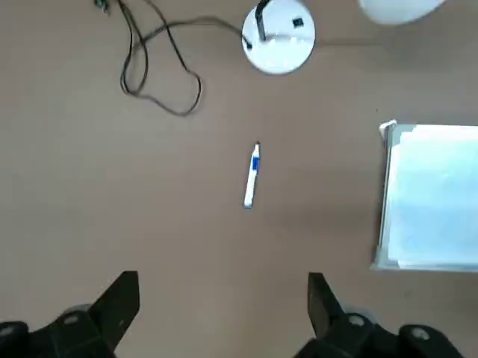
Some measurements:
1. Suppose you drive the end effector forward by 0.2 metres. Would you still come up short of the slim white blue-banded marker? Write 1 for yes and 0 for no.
1
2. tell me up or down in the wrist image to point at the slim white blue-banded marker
Go up.
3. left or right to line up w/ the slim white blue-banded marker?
Easy: right.
